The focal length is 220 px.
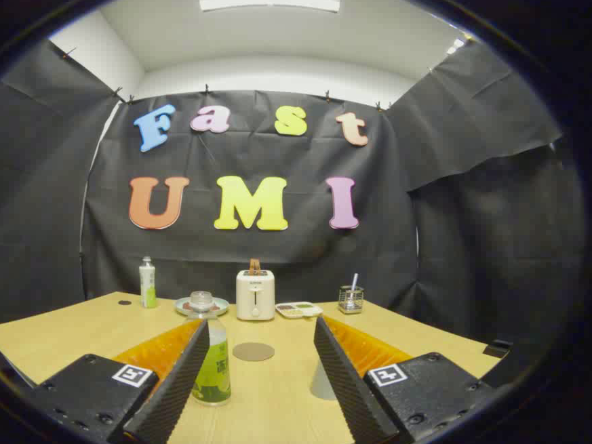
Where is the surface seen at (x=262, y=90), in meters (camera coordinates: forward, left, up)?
(1.118, 0.172, 0.954)

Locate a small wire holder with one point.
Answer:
(350, 299)

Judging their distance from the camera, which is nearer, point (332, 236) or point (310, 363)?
point (310, 363)

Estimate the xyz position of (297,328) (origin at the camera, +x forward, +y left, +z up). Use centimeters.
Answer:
(55.4, -1.4, -34.5)

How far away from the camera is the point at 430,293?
2.950 ft

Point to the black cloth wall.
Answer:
(245,257)

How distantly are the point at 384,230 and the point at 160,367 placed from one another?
3.784 ft

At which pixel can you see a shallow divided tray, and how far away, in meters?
(299, 310), 0.697 meters

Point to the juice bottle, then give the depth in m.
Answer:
[213,362], 0.177 m

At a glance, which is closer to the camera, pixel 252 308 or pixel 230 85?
pixel 252 308

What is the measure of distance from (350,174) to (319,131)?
335mm

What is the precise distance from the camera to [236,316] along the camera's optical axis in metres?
0.622

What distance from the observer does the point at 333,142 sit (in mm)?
1126

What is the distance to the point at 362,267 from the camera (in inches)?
41.00

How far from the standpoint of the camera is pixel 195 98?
3.339 ft

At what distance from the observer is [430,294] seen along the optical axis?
0.895 m

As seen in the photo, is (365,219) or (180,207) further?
(365,219)

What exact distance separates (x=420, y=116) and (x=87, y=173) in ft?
6.067

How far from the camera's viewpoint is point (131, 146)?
0.858m

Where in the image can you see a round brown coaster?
(253, 352)

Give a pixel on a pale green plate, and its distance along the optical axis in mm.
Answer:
(221, 304), 692 mm

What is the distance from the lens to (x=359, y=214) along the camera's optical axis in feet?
3.565

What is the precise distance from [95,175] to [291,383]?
127.7cm
